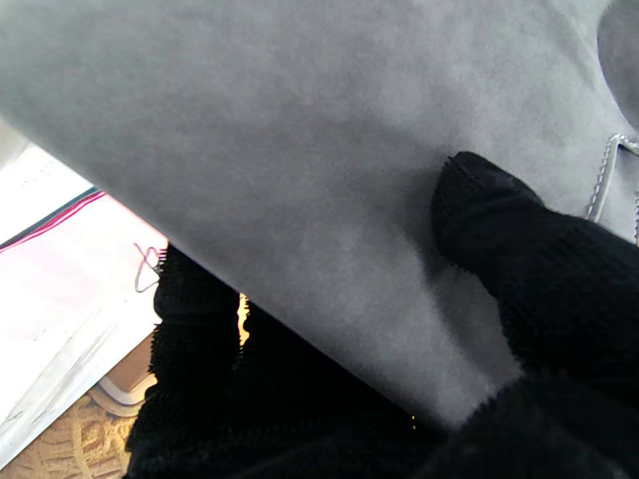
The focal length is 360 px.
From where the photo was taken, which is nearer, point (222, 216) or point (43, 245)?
point (222, 216)

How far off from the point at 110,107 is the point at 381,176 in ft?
0.211

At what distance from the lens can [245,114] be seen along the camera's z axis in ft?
0.289

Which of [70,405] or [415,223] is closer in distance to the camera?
[415,223]

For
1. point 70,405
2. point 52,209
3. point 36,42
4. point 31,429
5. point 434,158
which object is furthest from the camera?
point 70,405

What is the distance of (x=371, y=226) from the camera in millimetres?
95

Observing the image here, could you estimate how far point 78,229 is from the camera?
0.223m

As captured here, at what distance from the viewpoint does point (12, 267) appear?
20.5 cm

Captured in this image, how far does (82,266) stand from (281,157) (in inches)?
8.82

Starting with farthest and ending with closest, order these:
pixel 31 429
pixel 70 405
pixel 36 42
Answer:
pixel 70 405 > pixel 31 429 > pixel 36 42

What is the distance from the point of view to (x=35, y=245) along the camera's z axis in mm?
204

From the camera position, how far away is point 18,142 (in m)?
0.150

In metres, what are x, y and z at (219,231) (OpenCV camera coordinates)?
(-0.022, -0.002, 0.085)

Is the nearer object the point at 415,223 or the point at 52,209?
the point at 415,223

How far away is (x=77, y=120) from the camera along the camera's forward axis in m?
0.080

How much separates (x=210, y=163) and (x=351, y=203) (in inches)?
1.37

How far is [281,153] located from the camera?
0.297 feet

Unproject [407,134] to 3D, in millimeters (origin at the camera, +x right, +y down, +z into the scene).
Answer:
(26, -31, 105)

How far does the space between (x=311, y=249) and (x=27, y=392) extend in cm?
39.3

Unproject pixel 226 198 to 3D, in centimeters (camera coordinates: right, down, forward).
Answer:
(-2.1, -0.9, 8.6)

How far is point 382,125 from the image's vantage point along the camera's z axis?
0.333ft

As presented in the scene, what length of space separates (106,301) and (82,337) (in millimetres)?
53

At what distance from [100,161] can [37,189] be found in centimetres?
12.3
